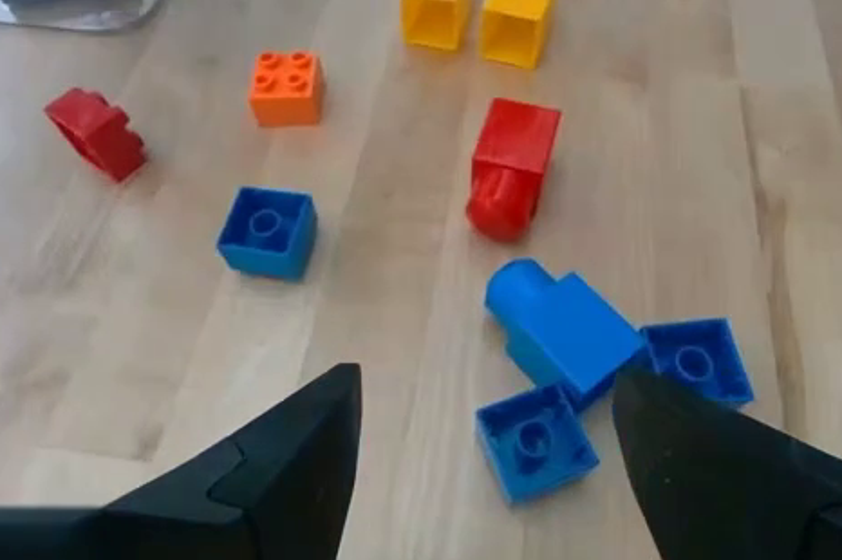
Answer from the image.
Along the tool's pointing axis, how far past the tip is the yellow block seen at <425, 20>? Tell me briefly.
Answer:
Around 24.9 cm forward.
How much further along its pointing direction must the tool tip go to reach the level of the red block seen at <89, 120>? Tell me briefly.
Answer:
Roughly 17.7 cm.
The gripper tips — how far from the blue block seen at <533, 439>? Tell me briefly.
Answer:
roughly 9.9 cm
Lining up with the yellow block seen at <425, 20> — what's the left/right and up/down move for the gripper? Tell me briefly.
Answer:
You'd go 1.5 cm left and 8.9 cm up.
To get my fingers lined up with the red block seen at <89, 120>, which way and how far do I move sideways? Tell me briefly.
Answer:
Just about 16.6 cm left.
